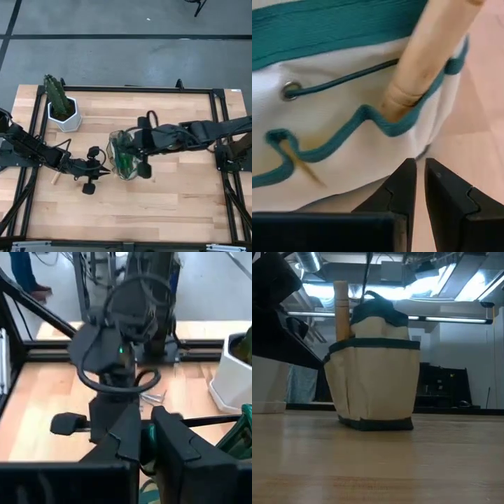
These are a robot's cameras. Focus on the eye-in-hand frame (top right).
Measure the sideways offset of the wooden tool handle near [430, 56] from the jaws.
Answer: 0.2 centimeters to the right.
